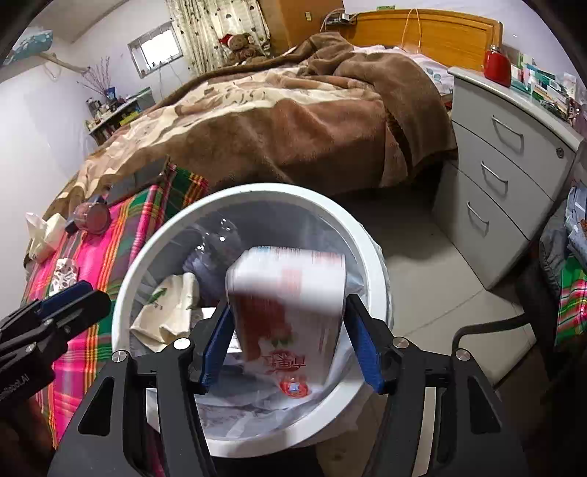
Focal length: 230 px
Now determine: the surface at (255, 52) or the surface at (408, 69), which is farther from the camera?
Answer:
The surface at (255, 52) sits farther back.
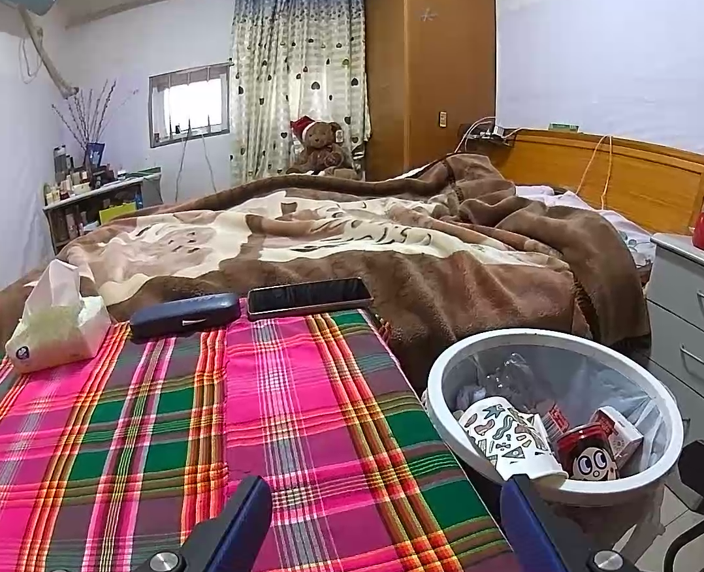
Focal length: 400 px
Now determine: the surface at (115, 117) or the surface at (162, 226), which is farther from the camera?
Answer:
The surface at (115, 117) sits farther back.
